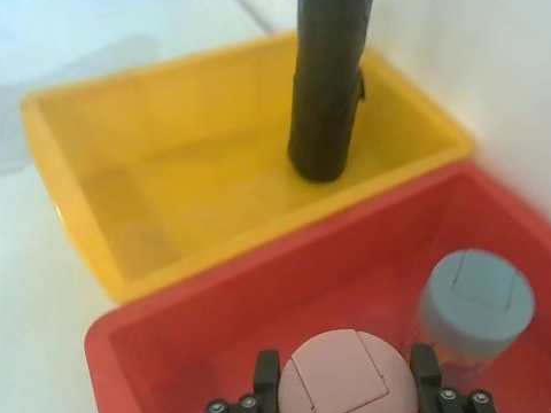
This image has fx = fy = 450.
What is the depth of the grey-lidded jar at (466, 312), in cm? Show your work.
Physical size ≈ 4.6 cm
Edge pixels: (430, 276), (504, 350)
Size in pixels = sqrt((504 - 430)^2 + (350 - 276)^2) = 105 px
Distance from the camera = focal length * physical size / size in pixels = 450 * 4.6 / 105 = 19.7 cm
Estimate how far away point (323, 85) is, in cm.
27.6
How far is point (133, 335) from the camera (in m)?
0.20
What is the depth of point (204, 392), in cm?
24.8
